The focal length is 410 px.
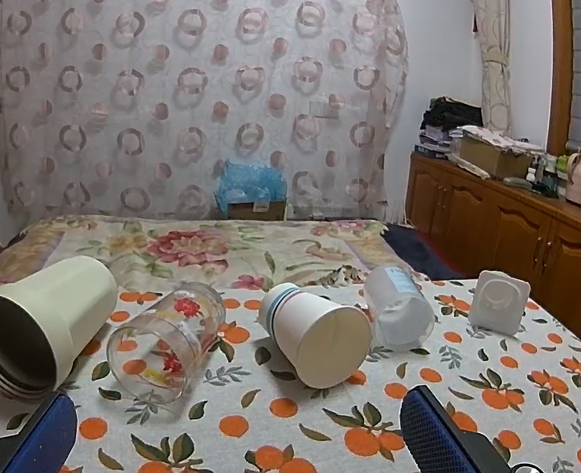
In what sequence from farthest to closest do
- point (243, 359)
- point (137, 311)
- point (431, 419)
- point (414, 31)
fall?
point (414, 31) > point (137, 311) > point (243, 359) > point (431, 419)

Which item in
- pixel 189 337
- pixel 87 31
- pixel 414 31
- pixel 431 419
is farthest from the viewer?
pixel 414 31

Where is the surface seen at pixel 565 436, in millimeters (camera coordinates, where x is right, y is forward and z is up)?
(239, 251, -155)

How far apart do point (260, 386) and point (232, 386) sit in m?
0.022

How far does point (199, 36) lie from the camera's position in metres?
1.916

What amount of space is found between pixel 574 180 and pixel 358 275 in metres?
1.180

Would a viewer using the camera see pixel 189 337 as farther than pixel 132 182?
No

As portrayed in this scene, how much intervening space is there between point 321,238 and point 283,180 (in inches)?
33.76

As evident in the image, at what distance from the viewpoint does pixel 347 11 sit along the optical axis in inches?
79.59

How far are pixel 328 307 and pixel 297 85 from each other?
2.026 metres

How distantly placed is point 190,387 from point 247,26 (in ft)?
6.825

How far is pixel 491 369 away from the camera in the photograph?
0.341 meters

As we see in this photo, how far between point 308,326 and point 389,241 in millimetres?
1257

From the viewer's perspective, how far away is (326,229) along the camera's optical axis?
1558mm

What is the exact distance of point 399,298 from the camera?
35.1 centimetres

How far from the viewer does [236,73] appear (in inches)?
80.05

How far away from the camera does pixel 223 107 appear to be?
81.82 inches

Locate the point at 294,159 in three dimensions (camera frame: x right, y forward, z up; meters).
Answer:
(0.027, 2.244, 0.432)

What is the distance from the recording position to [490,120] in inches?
80.50

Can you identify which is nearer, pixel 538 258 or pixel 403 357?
pixel 403 357

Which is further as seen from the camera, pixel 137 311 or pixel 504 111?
pixel 504 111

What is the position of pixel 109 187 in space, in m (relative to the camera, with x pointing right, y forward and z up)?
(-0.974, 2.042, 0.284)

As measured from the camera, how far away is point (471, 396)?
30.3 cm
